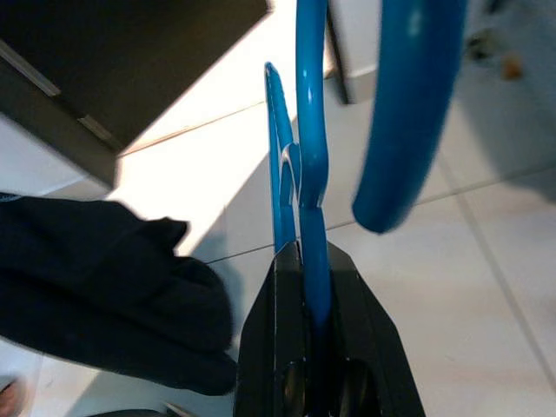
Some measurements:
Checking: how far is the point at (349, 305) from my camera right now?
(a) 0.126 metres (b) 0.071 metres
(b) 0.071 metres
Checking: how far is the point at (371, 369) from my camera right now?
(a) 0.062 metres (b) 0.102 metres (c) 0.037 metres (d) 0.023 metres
(a) 0.062 metres
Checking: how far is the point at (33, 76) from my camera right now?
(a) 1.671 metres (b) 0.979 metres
(b) 0.979 metres
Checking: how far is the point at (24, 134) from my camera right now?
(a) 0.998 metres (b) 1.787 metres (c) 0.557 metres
(a) 0.998 metres
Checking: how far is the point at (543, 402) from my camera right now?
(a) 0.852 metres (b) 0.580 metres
(b) 0.580 metres
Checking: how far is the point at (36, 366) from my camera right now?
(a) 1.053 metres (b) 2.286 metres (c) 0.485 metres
(a) 1.053 metres
